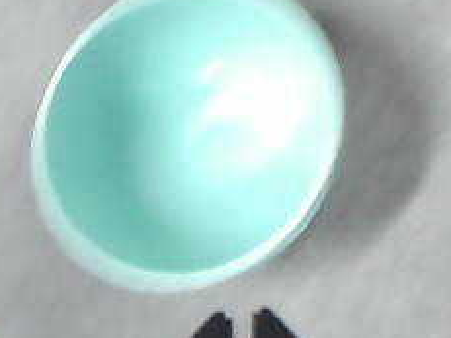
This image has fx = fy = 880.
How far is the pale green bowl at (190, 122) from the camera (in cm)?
35.4
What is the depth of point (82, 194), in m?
0.35
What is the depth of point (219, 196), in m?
0.37
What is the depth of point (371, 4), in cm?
37.6
